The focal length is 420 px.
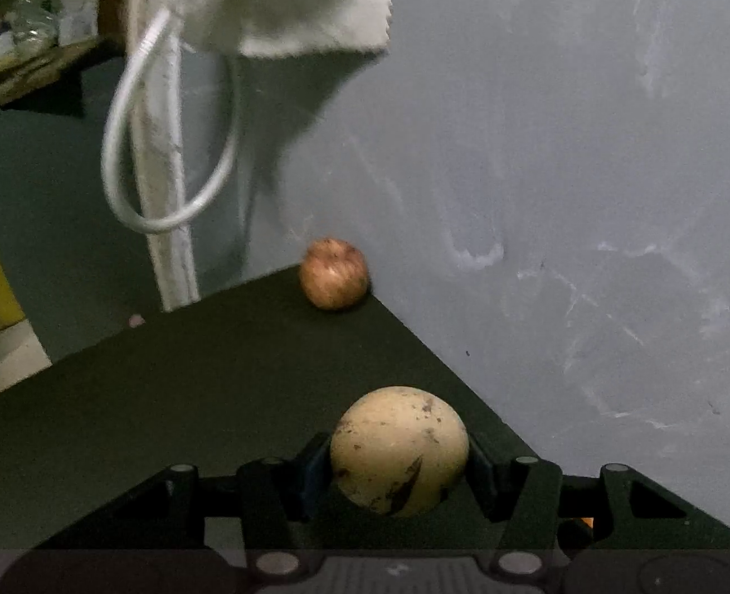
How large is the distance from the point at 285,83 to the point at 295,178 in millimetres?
116

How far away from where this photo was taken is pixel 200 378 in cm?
31.5

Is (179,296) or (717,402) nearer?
(717,402)

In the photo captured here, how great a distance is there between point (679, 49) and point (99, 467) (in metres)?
0.449

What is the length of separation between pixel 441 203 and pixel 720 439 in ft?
0.865

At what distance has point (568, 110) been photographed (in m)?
0.205

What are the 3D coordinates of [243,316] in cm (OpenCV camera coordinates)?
(-11.3, 1.7, 37.4)

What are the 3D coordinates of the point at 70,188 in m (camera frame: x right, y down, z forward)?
(-0.664, -0.262, 0.731)

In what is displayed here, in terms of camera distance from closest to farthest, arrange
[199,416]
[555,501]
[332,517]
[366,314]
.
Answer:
[555,501] → [332,517] → [199,416] → [366,314]

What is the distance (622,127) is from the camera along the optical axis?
182mm

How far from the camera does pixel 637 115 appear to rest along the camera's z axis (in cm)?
17.2

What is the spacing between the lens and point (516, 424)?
316mm

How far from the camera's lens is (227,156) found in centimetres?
48.1

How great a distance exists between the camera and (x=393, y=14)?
275 mm

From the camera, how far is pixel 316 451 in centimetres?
12.6

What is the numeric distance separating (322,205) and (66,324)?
91.9 cm

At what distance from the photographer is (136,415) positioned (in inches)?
10.96

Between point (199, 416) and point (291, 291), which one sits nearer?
point (199, 416)

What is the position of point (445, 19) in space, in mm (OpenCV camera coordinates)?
(52, -201, 244)

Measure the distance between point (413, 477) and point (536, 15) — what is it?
0.258 meters

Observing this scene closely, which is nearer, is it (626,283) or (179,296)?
(626,283)

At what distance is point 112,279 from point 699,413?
1.174 m

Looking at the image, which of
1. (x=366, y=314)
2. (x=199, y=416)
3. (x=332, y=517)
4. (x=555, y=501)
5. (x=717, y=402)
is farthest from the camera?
(x=366, y=314)
